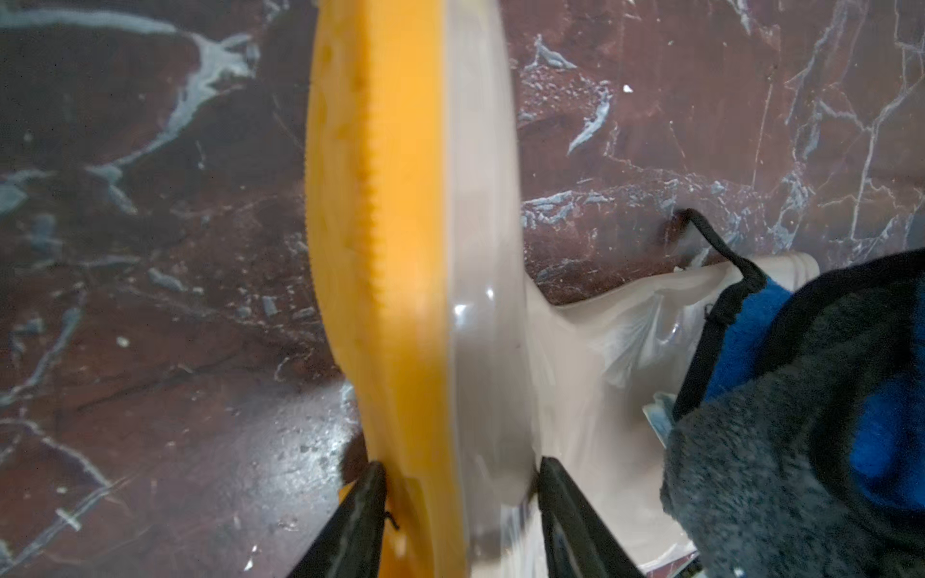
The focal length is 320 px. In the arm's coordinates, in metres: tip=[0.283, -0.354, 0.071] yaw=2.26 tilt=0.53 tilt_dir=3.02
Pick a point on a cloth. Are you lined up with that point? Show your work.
Cloth: at (799, 401)
Where the gripper would land: (414, 394)
Gap right in the image ≈ 0.093 m
Gap up in the image ≈ 0.019 m, after correcting for the viewing angle (in raw pixels, the point is below the landing spot)
Image right, in the arm's axes = (cos(yaw), sin(yaw)) = (cos(2.26), sin(2.26)) = (-0.636, 0.772)
Image up, in the arm's axes = (-sin(yaw), cos(yaw)) = (-0.772, -0.636)
Move = gap right × image right + gap up × image up = 0.093 × (-0.636, 0.772) + 0.019 × (-0.772, -0.636) = (-0.074, 0.060) m
Target = tip + move = (0.283, -0.354) + (-0.074, 0.060) = (0.209, -0.294) m
Length of the move = √((-0.074)² + 0.060²) = 0.095 m
Lined up (within 0.02 m)? 0.095 ≥ 0.02, so no
